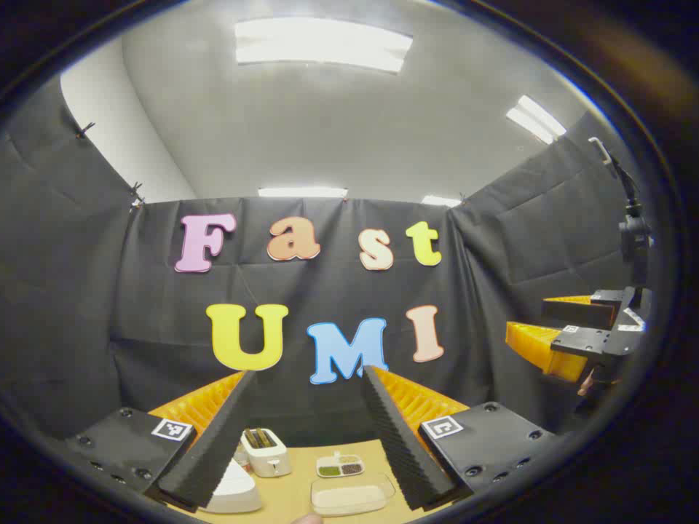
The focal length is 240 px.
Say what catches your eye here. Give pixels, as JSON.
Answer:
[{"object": "wooden table", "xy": [297, 473]}, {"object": "white toaster", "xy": [266, 451]}, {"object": "rice cooker", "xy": [232, 492]}, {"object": "small divided dish", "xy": [341, 466]}]

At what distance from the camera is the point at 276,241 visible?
3.754ft

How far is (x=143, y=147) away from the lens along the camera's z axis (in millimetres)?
1362

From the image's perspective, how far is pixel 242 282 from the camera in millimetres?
1021

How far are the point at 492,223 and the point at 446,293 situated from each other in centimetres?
56.0

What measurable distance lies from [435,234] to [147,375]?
1.855m

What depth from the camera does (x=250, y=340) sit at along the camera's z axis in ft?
3.026

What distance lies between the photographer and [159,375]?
69.0 centimetres

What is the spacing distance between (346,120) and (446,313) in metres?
2.375

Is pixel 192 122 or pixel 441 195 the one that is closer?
pixel 192 122

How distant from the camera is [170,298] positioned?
87.2cm

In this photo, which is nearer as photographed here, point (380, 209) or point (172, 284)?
point (172, 284)

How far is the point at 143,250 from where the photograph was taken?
0.908m

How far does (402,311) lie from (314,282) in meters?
0.473

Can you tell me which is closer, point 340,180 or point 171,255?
point 171,255

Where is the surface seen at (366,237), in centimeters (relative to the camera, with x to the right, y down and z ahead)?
(9.6, -15.2, 127.4)

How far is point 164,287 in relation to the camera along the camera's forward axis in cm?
88.1

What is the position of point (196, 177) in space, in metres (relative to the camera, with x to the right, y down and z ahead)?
(-2.023, -1.350, 2.494)
